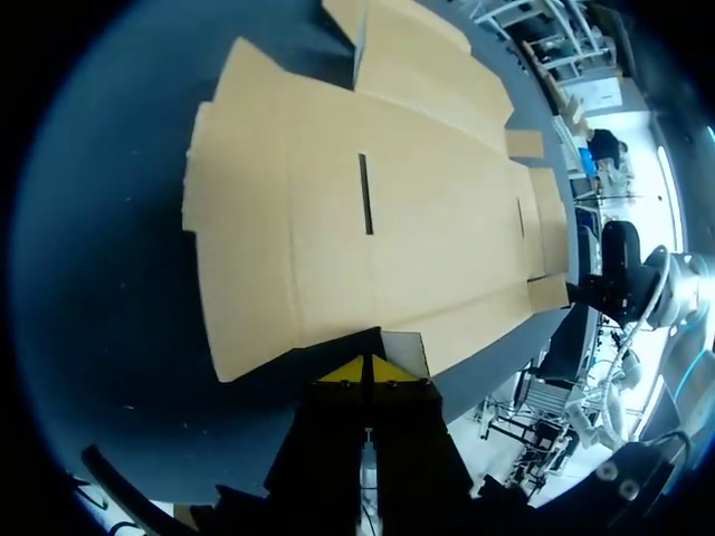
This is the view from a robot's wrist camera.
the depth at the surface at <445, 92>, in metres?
roughly 0.148m
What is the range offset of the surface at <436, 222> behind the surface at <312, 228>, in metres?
roughly 0.039m
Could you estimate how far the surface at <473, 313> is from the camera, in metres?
roughly 0.163m
